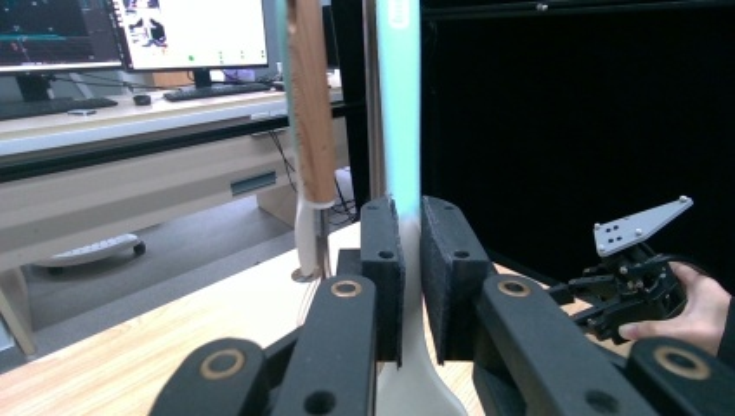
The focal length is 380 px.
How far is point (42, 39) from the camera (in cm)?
131.4
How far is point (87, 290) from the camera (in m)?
1.547
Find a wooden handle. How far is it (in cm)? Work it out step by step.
Position in the image: (309, 91)
Edges: (292, 103), (328, 100)
Size in the image = sqrt((328 - 292)^2 + (103 - 100)^2) = 36 px
Actual size: about 1.8 cm
Depth = focal length * actual size / size in the image = 380 * 1.8 / 36 = 19.0 cm
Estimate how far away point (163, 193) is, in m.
1.388
